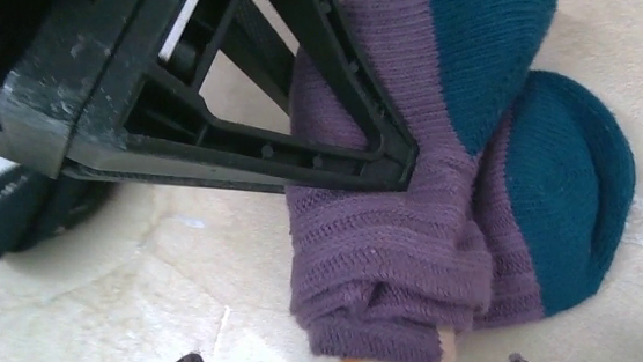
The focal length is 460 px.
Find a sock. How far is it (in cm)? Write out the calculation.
Location: (556, 178)
Edges: (554, 74), (554, 314)
Span in the image = 314 - 74 = 240 px
Physical span ~ 7.3 cm
Depth = focal length * physical span / span in the image = 460 * 7.3 / 240 = 14.0 cm
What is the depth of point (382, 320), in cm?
10.5
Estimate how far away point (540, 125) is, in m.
0.137
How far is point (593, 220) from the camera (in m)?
0.132
